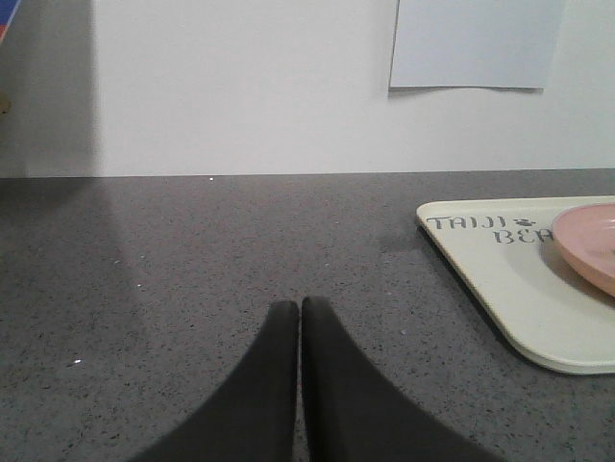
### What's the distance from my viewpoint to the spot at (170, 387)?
274 mm

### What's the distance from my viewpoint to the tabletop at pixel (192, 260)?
419 mm

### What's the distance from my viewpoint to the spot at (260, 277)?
388 mm

